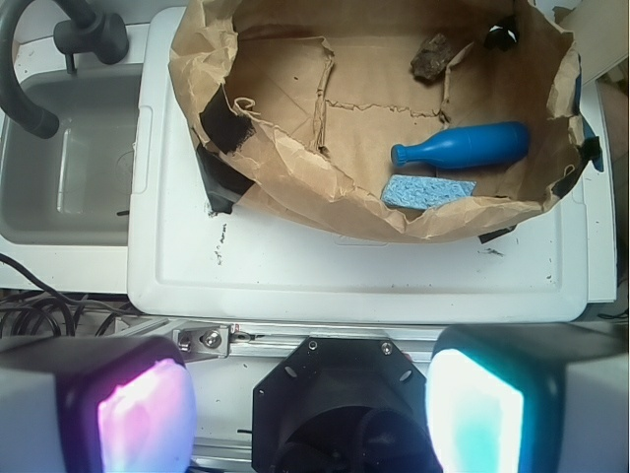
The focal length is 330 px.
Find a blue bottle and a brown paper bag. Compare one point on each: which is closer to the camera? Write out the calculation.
Blue bottle: pixel (499, 143), depth ≈ 24.9 cm
Brown paper bag: pixel (298, 91), depth ≈ 28.7 cm
Compare the depths: 24.9 < 28.7
Closer to the camera: blue bottle
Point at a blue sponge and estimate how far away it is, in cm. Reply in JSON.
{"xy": [418, 192], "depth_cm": 25.3}
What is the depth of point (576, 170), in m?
0.151
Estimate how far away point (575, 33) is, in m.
0.270
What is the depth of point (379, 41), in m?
0.290
